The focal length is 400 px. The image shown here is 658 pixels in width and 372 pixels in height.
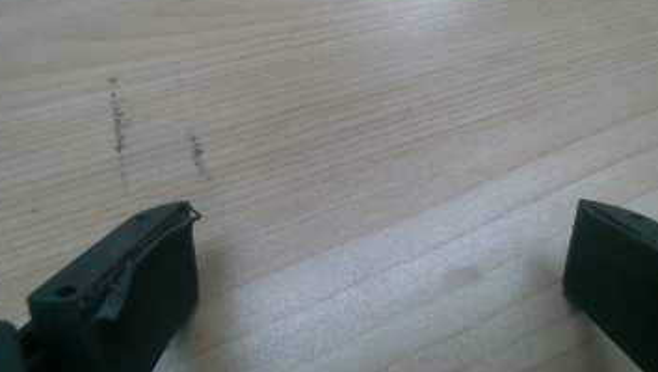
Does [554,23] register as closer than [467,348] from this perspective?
No

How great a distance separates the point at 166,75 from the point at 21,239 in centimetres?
6.3

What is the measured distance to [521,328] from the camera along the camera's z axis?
9.4cm

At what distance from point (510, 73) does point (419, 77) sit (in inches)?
1.17

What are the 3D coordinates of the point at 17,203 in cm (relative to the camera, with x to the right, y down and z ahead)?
(-8.7, 0.5, 11.3)

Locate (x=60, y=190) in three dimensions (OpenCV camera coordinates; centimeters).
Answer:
(-7.6, 0.1, 11.5)

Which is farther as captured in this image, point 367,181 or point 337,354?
point 367,181

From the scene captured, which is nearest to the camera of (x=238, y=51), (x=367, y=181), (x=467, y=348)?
(x=467, y=348)

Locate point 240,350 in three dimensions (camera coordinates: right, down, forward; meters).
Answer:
(-0.021, 0.038, 0.094)

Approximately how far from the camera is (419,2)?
14.5cm

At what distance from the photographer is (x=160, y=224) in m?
0.08

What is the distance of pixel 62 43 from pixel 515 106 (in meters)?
0.15

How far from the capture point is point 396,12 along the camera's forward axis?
0.14 meters

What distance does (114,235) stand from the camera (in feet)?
0.24

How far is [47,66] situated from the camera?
136mm

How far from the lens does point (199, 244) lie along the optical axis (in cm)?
10.6

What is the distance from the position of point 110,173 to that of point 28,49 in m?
0.06

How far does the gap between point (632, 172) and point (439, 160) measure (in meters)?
0.06

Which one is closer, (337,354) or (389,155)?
(337,354)

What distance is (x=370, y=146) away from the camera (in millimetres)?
118

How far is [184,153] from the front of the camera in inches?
4.68

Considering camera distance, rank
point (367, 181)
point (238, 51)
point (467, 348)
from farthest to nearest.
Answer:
point (238, 51)
point (367, 181)
point (467, 348)

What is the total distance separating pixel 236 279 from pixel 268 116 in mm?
51
